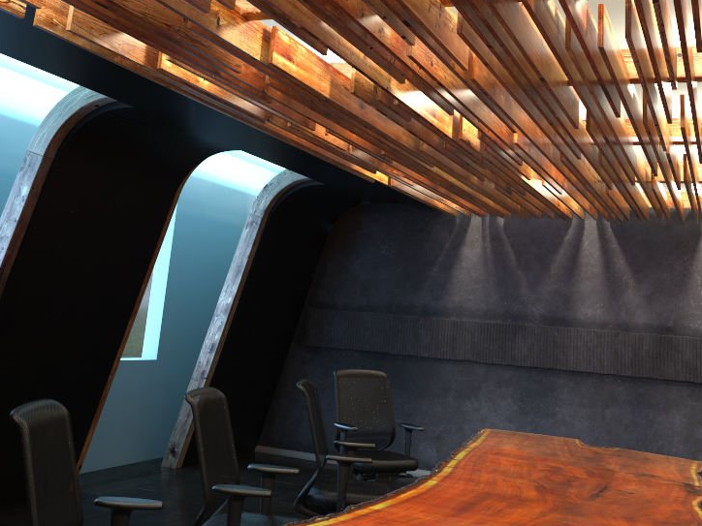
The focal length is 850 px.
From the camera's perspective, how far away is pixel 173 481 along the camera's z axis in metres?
8.73

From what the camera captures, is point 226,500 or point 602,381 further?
point 602,381

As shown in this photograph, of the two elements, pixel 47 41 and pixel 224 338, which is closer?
pixel 47 41

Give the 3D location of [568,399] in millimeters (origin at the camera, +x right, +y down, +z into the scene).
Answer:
(2341, 1440, 9501)

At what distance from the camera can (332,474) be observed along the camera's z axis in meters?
9.82

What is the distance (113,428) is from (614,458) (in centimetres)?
512

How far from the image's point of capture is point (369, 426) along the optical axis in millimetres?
7673

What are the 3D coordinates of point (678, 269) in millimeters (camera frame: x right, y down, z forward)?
(3484, 69, 9139)

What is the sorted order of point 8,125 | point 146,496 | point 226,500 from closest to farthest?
point 226,500
point 8,125
point 146,496

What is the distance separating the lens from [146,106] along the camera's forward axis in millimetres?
6078

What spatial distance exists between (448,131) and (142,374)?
5.25 m

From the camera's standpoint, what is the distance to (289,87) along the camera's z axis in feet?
15.8

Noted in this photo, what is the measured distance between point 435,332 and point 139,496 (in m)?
3.75

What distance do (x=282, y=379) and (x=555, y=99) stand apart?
23.0 feet

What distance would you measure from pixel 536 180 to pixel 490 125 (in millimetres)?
2469

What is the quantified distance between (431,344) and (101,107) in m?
5.21

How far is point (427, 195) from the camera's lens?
337 inches

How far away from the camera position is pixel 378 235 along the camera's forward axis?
10.5 meters

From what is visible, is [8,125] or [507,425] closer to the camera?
[8,125]

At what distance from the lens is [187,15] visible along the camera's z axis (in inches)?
146

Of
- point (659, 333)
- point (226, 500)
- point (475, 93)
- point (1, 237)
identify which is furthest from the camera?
point (659, 333)

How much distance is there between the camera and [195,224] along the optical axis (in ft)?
33.6

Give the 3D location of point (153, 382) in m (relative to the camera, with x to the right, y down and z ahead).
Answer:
(-2.16, 1.27, 9.76)
